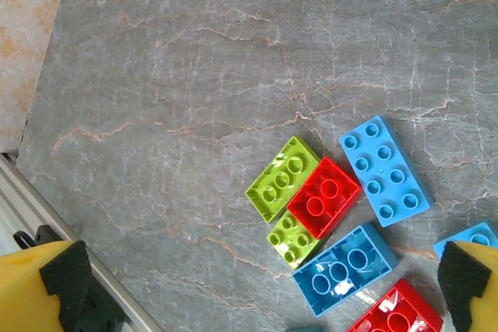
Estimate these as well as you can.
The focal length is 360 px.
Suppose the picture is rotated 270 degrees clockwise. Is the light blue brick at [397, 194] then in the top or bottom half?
Top.
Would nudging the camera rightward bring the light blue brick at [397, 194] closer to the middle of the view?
Yes.
